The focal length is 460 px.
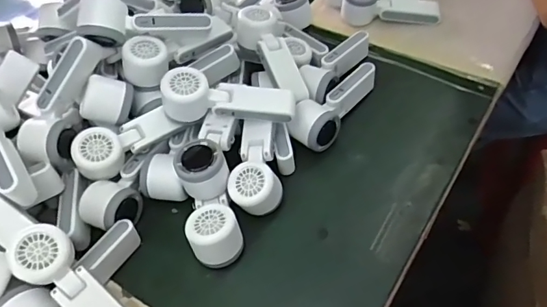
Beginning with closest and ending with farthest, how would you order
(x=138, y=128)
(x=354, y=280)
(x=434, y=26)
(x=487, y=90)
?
1. (x=354, y=280)
2. (x=138, y=128)
3. (x=487, y=90)
4. (x=434, y=26)

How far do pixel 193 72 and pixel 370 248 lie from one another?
0.990 feet

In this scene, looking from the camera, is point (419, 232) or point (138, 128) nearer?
point (419, 232)

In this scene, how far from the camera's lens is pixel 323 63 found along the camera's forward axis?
678mm

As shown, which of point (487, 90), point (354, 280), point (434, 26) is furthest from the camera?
point (434, 26)

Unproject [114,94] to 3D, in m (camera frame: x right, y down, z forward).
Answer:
(-0.201, -0.075, 0.584)

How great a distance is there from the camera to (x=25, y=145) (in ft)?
1.862

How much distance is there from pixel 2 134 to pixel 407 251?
1.626 feet

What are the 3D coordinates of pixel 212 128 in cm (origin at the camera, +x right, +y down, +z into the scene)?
(-7.6, -3.1, 57.7)

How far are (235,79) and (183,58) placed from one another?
8.3cm

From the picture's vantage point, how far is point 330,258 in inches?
20.91

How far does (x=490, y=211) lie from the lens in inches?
46.73

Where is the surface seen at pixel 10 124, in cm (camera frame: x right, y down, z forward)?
(-32.2, -3.6, 57.3)

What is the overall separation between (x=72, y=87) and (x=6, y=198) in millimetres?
154

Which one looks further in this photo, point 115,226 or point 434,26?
point 434,26

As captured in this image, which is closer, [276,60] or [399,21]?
[276,60]

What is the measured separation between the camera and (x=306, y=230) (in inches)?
21.99

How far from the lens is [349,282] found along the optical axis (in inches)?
20.08

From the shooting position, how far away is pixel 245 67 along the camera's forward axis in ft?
2.355

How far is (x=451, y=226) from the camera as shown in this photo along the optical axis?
1.348 metres

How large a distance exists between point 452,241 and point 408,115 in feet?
2.436

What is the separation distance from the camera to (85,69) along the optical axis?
0.580m

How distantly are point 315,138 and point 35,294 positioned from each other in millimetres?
362
